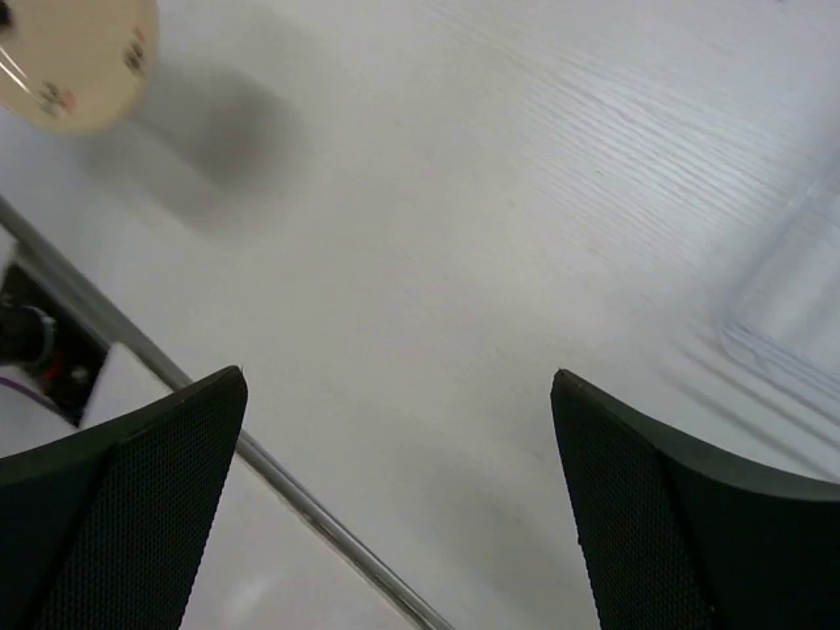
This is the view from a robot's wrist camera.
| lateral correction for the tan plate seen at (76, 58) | left: 22cm |
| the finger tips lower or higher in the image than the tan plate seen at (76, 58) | lower |
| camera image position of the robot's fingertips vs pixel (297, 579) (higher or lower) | higher |
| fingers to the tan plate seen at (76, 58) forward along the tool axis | 25cm |
